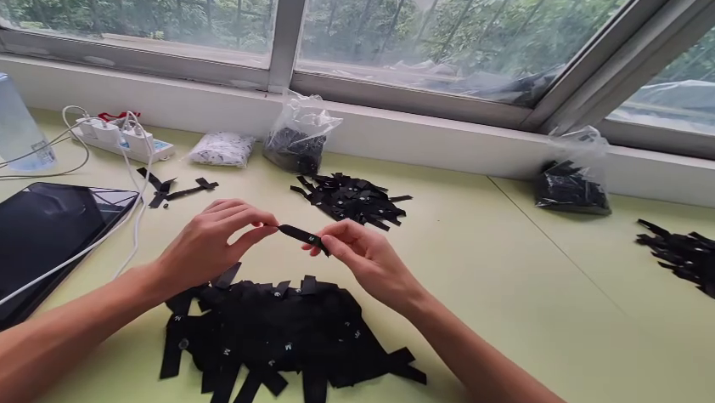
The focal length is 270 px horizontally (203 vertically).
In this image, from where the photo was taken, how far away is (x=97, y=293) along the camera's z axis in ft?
0.759

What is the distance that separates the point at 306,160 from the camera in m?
0.525

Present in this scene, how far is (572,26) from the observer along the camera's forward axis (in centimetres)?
142.2

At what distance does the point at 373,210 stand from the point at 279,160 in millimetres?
224

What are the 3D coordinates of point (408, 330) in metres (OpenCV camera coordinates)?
(0.053, 0.192, 0.374)

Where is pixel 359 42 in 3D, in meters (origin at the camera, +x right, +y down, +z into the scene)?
(0.090, -3.531, 4.016)

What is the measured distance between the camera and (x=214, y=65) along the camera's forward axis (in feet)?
1.638

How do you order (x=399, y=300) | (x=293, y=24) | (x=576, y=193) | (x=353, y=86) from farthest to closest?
(x=576, y=193)
(x=353, y=86)
(x=293, y=24)
(x=399, y=300)

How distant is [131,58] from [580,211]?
111.4 cm

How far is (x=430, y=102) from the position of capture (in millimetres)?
662

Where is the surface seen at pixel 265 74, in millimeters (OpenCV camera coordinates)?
(-207, -385, 529)

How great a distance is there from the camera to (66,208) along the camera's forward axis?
0.454 meters

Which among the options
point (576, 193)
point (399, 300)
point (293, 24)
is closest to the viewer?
point (399, 300)

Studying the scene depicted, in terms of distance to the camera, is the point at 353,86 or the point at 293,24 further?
the point at 353,86

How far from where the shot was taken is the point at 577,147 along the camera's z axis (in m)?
0.666

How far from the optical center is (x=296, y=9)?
0.417 m

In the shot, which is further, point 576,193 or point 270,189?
point 576,193

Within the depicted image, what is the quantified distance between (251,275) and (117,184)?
1.124ft

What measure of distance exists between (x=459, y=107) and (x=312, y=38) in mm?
5986

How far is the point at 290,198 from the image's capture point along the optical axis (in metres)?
0.486

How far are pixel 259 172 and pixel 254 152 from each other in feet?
0.282

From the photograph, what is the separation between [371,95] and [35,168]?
68.9cm
